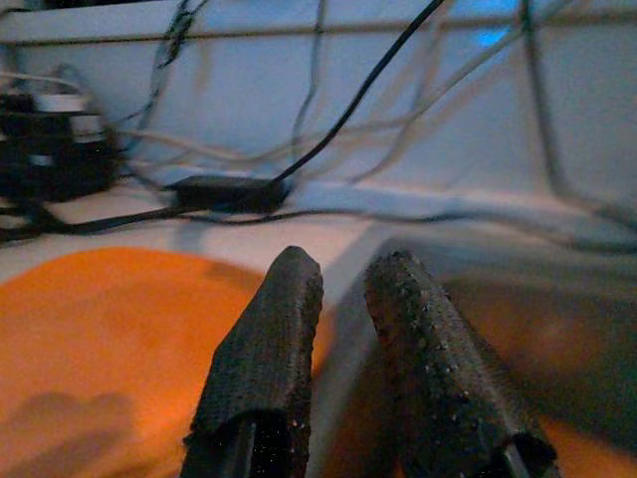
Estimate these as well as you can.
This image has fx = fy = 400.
closest to lens, pixel (530, 216) or pixel (331, 458)	pixel (331, 458)
farthest of pixel (107, 392) and pixel (502, 155)	pixel (502, 155)
range to pixel (357, 157)	44.0 centimeters
pixel (62, 288) depth from viewpoint	28.2 centimeters
pixel (503, 170) distance from viewpoint	38.8 centimeters
